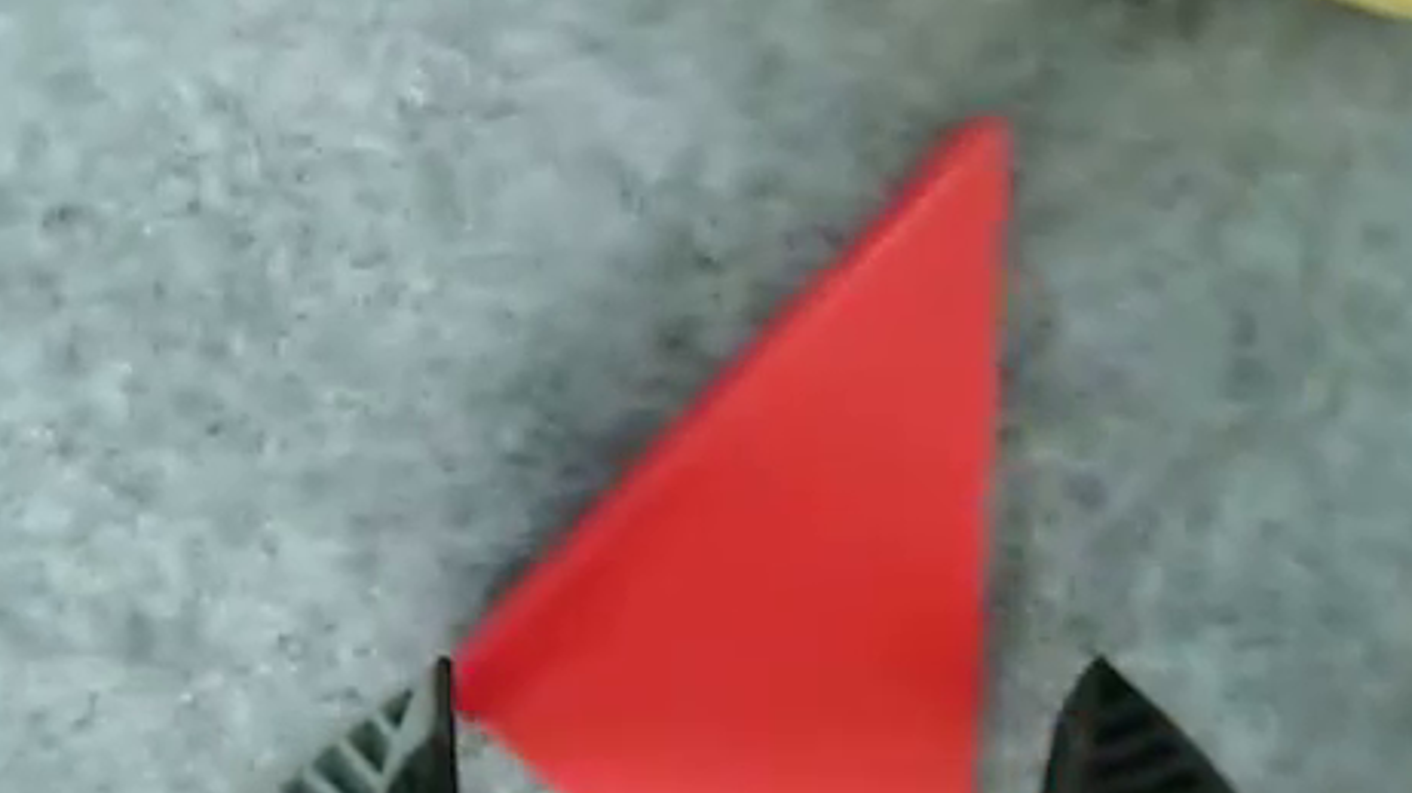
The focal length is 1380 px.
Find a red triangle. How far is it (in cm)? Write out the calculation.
Pixel: (739, 665)
Opposite edges: (523, 584), (978, 611)
Span in pixels = √((978 - 523)² + (611 - 584)²) = 456 px
True span ≈ 4.3 cm
Distance from the camera = focal length · true span / span in pixels = 1380 · 4.3 / 456 = 13.0 cm
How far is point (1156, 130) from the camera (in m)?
0.126
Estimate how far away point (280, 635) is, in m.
0.138
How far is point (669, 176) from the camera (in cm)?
12.7
